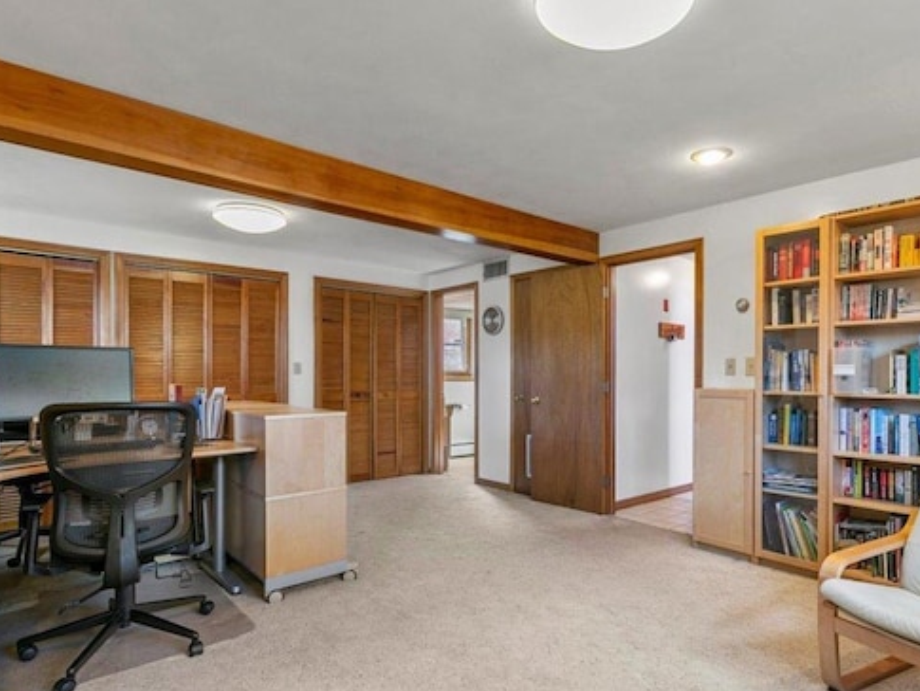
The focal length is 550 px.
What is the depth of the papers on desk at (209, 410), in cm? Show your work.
Edges: (210, 388), (210, 440)
True size ~ 29.7 cm
Apparent size = 440 - 388 = 52 px
Distance = focal length * true size / apparent size = 550 * 29.7 / 52 = 314.1 cm
